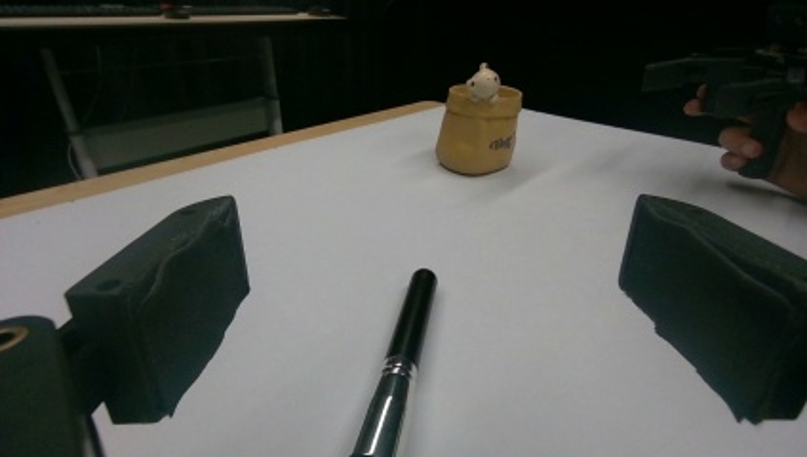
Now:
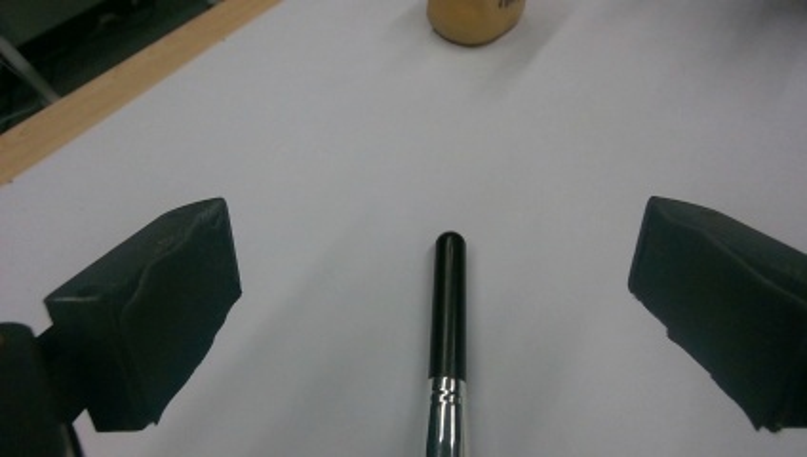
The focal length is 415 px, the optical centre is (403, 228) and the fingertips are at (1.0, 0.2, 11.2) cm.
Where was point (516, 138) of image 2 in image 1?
[495, 229]
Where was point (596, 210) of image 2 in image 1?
[559, 278]
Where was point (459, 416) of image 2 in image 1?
[405, 387]
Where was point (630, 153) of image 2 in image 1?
[593, 246]
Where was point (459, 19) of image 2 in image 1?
[458, 154]
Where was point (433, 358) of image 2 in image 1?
[391, 347]
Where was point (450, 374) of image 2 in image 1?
[403, 354]
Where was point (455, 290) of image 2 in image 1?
[422, 303]
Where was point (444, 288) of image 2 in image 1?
[413, 300]
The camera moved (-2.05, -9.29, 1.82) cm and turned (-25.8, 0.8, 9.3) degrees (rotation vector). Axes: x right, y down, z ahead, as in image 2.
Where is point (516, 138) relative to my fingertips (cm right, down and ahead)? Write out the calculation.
In image 1: (495, 229)
Lens distortion: small
Without the rotation = (495, 229) rotated by (25.8, -0.8, -9.3) degrees = (482, 13)
Parallax in y = 13 - 138 = -125 px
Pixels from centre = 13 - 228 = -215 px
Depth = (focal length * move down - pixels from centre * move ahead) / parallax = (415 * (-9.29) - (-215) * 1.82) / (-125) = (-3855.35 - (-391.3)) / (-125) = -3464.05 / (-125) = 27.7 cm
Right of the camera = (x - centre x) * depth / focal length = (516 - 403) * 27.7 / 415 = 7.5 cm
Down from the camera = (y - centre y) * depth / focal length = (138 - 228) * 27.7 / 415 = -6.0 cm
From the fingertips = (right, down, depth) - fingertips = (7.5, -6.0, 27.7) - (1.0, 0.2, 11.2) = (6.5, -6.2, 16.5) cm
Between the fingers? no
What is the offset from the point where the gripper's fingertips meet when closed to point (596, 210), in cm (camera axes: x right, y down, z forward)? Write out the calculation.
In image 1: (559, 278)
Lens distortion: small
Without the rotation = (559, 278) rotated by (25.8, -0.8, -9.3) degrees = (552, 59)
Parallax in y = 59 - 210 = -151 px
Pixels from centre = 59 - 228 = -169 px
Depth = (focal length * move down - pixels from centre * move ahead) / parallax = (415 * (-9.29) - (-169) * 1.82) / (-151) = (-3855.35 - (-307.58)) / (-151) = -3547.77 / (-151) = 23.5 cm
Right of the camera = (x - centre x) * depth / focal length = (596 - 403) * 23.5 / 415 = 10.9 cm
Down from the camera = (y - centre y) * depth / focal length = (210 - 228) * 23.5 / 415 = -1.0 cm
From the fingertips = (right, down, depth) - fingertips = (10.9, -1.0, 23.5) - (1.0, 0.2, 11.2) = (9.9, -1.2, 12.3) cm
Between the fingers? no
